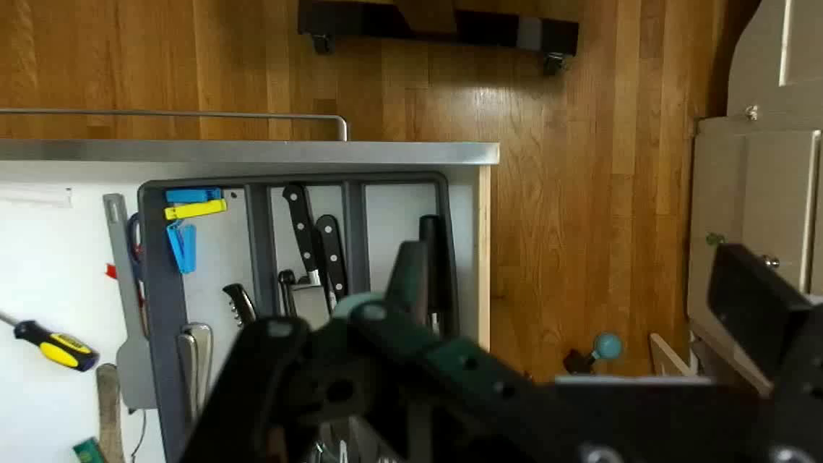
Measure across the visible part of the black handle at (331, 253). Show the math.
Real size ≈ 9.8 cm
Endpoints: (324, 215), (341, 298)
Size in pixels = √((341 − 324)² + (298 − 215)²) = 85 px
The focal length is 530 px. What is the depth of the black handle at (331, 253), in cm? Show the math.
Depth = focal length × real size ÷ size in pixels = 530 × 9.8 ÷ 85 = 61.1 cm
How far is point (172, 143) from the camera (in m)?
0.451
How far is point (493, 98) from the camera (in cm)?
130.7
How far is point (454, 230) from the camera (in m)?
0.603
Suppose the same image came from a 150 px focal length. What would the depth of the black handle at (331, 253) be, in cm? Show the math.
Depth = focal length × real size ÷ size in pixels = 150 × 9.8 ÷ 85 = 17.3 cm
